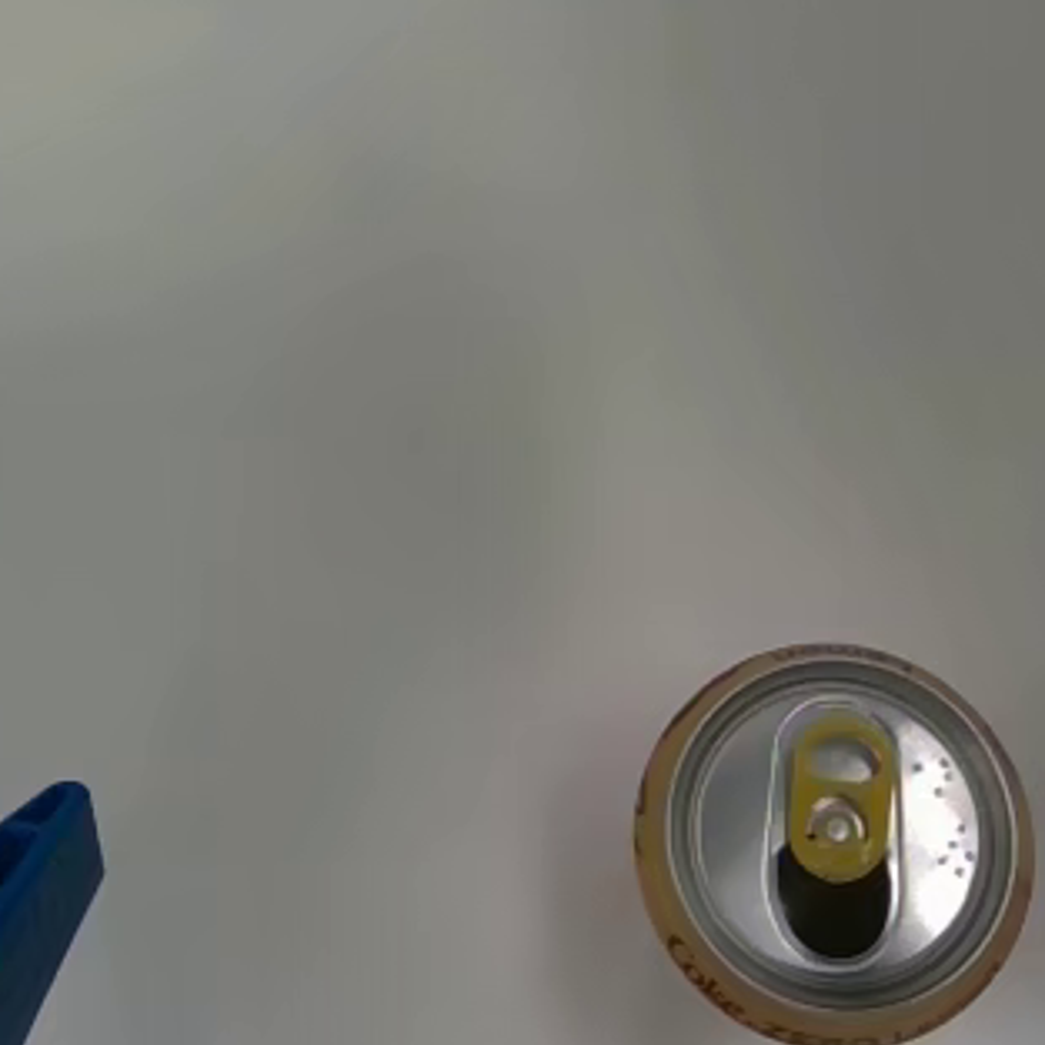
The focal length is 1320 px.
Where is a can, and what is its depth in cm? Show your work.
Location: (822, 849)
Endpoints: (690, 705), (978, 993)
Apparent span = √((978 − 690)² + (993 − 705)²) = 407 px
Physical span ≈ 6.2 cm
Distance from the camera = focal length × physical span / apparent span = 1320 × 6.2 / 407 = 20.1 cm
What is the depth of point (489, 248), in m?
0.40
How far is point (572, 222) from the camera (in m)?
0.40
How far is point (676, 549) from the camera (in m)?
0.35
